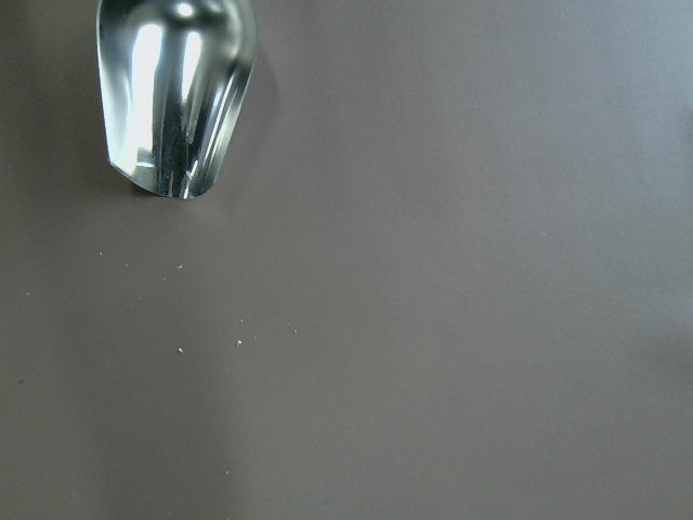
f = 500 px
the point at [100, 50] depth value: 30.1 cm.
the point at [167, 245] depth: 33.6 cm.
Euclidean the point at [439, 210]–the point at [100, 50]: 23.5 cm.
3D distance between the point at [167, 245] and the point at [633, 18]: 36.2 cm.
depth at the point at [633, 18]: 35.3 cm.
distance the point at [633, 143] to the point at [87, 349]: 40.0 cm.
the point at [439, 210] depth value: 34.4 cm.
